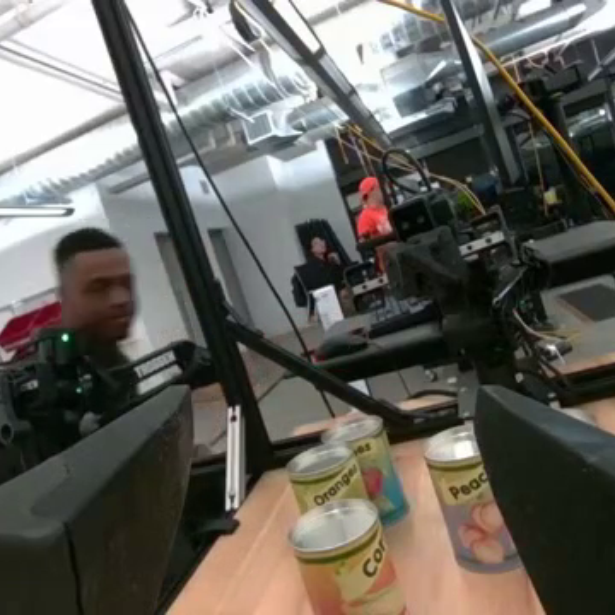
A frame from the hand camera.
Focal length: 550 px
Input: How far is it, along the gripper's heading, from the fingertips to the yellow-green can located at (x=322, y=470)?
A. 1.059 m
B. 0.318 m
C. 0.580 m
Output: B
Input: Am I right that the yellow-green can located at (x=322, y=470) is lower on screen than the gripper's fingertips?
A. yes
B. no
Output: A
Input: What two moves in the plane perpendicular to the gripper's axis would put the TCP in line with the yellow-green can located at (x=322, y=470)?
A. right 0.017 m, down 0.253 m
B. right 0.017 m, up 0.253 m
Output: A
